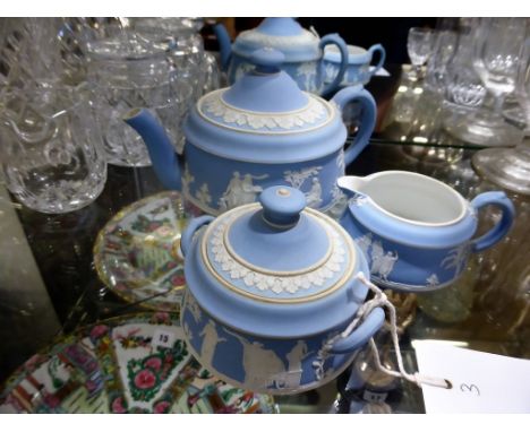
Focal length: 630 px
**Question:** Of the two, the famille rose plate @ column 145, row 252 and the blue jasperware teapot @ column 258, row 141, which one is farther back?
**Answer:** famille rose plate

